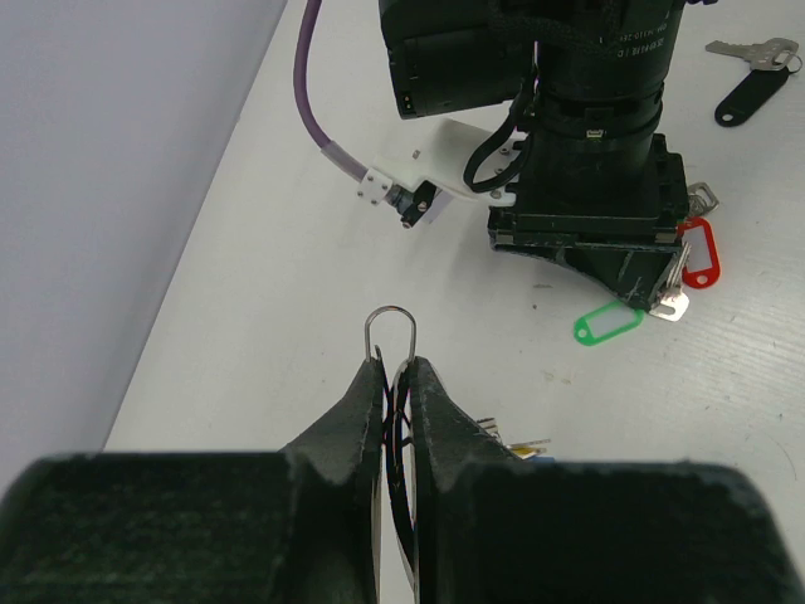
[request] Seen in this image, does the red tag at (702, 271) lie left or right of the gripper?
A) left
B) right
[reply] B)
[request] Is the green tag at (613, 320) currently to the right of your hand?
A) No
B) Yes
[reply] B)
